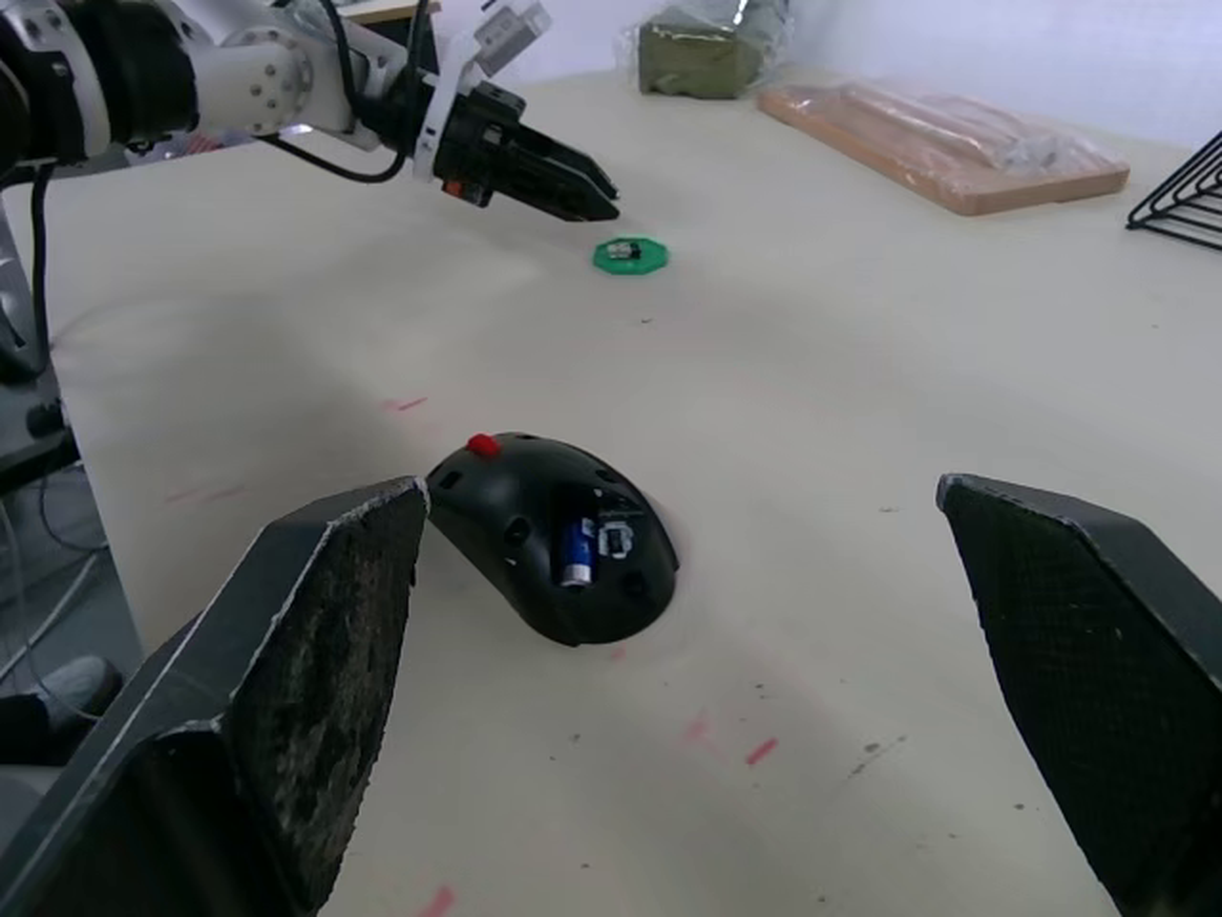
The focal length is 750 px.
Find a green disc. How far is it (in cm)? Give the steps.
Pixel: (631, 253)
Edge pixels: (594, 255), (667, 255)
Size in the image = 667 - 594 = 73 px
Actual size ≈ 4.5 cm
Depth = focal length * actual size / size in the image = 750 * 4.5 / 73 = 46.2 cm
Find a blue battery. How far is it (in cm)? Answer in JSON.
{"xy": [579, 533], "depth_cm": 24.7}
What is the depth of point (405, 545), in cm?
9.5
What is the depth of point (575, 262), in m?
0.463
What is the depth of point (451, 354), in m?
0.383
